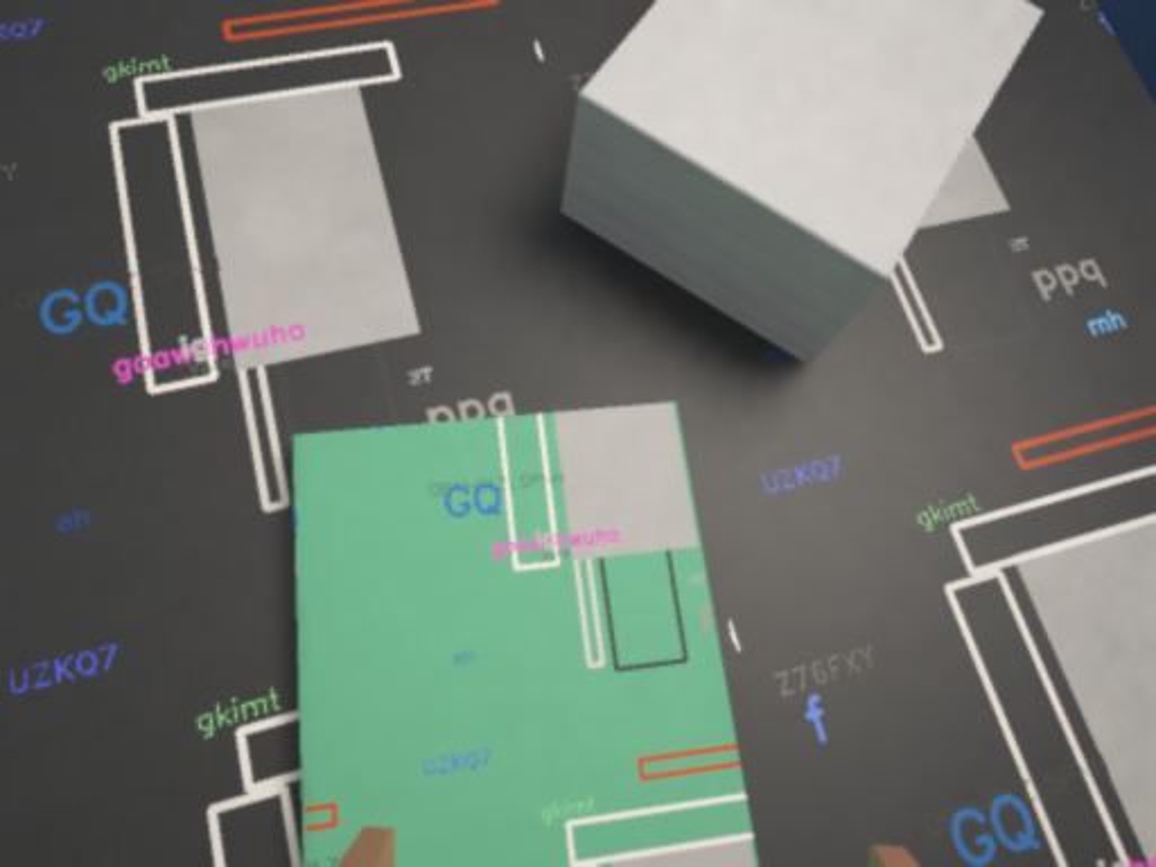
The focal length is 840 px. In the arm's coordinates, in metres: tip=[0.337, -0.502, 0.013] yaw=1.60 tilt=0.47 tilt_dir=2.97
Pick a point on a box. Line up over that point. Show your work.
Box: pixel (784, 145)
Spot straight below the gripper: (569, 803)
Gap right in the image ~ 0.056 m
Gap up in the image ~ 0.200 m
Image right, in the arm's axes = (cos(yaw), sin(yaw)) = (cos(1.60), sin(1.60)) = (-0.029, 1.000)
Image up, in the arm's axes = (-sin(yaw), cos(yaw)) = (-1.000, -0.029)
Move = gap right * image right + gap up * image up = 0.056 * (-0.029, 1.000) + 0.200 * (-1.000, -0.029) = (-0.202, 0.050) m
Target = tip + move = (0.337, -0.502) + (-0.202, 0.050) = (0.135, -0.452) m
Distance to move = sqrt((-0.202)**2 + 0.050**2) = 0.208 m
Lined up before moving (within 0.02 m)? 0.208 >= 0.02, so no
